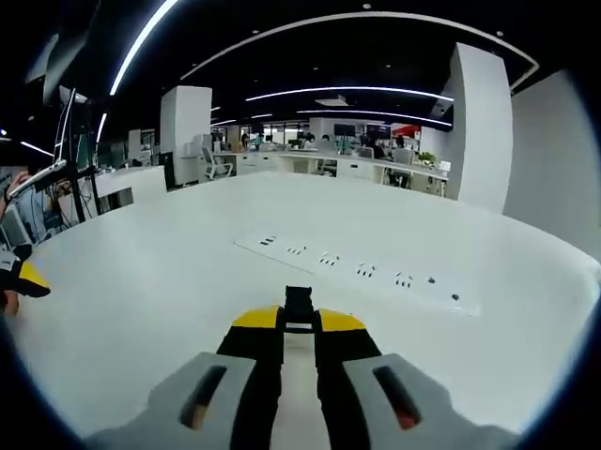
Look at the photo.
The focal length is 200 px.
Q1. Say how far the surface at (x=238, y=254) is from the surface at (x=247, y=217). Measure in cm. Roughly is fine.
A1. 12

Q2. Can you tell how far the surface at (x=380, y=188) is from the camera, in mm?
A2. 621

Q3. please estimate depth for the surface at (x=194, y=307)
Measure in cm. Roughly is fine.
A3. 14

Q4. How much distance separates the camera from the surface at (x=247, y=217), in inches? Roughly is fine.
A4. 13

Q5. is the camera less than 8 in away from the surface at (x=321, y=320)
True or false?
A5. True.

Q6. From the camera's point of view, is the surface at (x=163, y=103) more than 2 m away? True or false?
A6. True.

